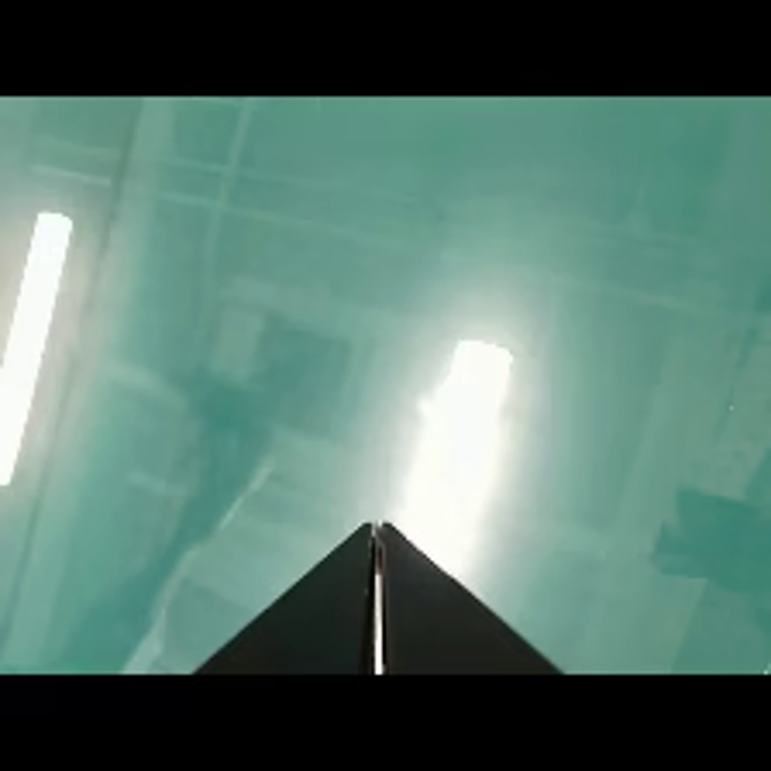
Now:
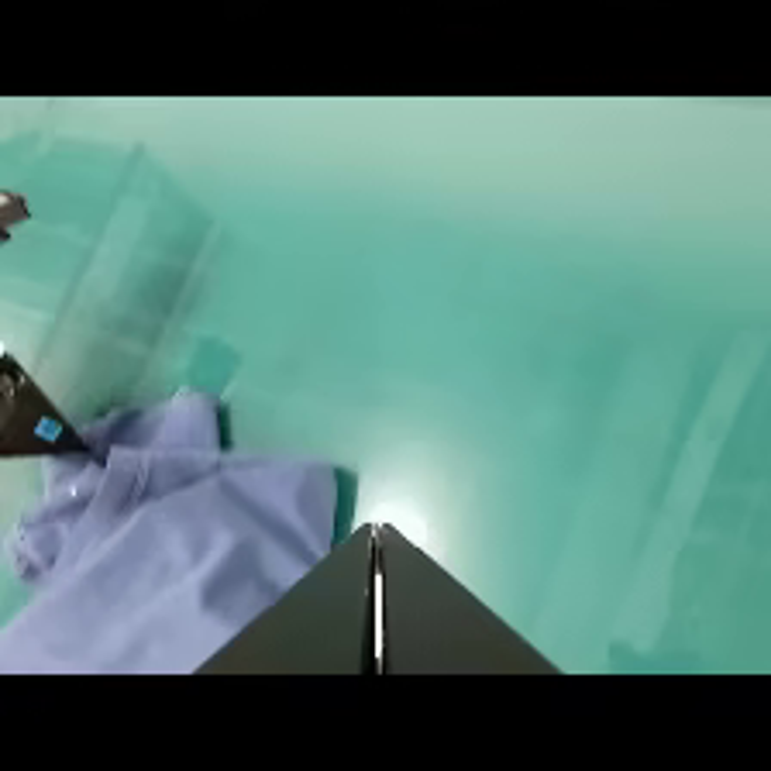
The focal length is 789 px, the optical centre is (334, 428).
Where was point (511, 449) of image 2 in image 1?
[543, 246]
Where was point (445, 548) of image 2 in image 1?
[471, 380]
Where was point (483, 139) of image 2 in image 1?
out of view
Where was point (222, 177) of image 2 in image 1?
out of view
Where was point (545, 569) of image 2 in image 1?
[593, 392]
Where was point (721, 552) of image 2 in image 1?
out of view
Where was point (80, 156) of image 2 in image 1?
out of view
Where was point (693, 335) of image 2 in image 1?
out of view
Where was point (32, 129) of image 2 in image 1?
out of view
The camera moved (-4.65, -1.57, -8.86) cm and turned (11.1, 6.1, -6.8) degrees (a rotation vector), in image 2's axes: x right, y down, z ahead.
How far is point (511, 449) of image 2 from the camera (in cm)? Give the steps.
Match in image 1: (543, 246)
Lens distortion: small
With the camera's turn undone = (543, 246) rotated by (-11.1, -6.1, 6.8) degrees = (462, 424)
Disparity in x = 462 - 511 = -49 px
Pixels from centre = 462 - 334 = 128 px
Depth = (focal length × move right - pixels from centre × move ahead) / disparity = (789 × (-4.65) - 128 × (-8.86)) / (-49) = (-3668.85 - (-1134.08)) / (-49) = -2534.77 / (-49) = 51.7 cm
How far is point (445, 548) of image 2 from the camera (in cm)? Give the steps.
Match in image 1: (471, 380)
Lens distortion: small
With the camera's turn undone = (471, 380) rotated by (-11.1, -6.1, 6.8) degrees = (382, 545)
Disparity in x = 382 - 445 = -63 px
Pixels from centre = 382 - 334 = 48 px
Depth = (focal length × move right - pixels from centre × move ahead) / disparity = (789 × (-4.65) - 48 × (-8.86)) / (-63) = (-3668.85 - (-425.28)) / (-63) = -3243.57 / (-63) = 51.5 cm
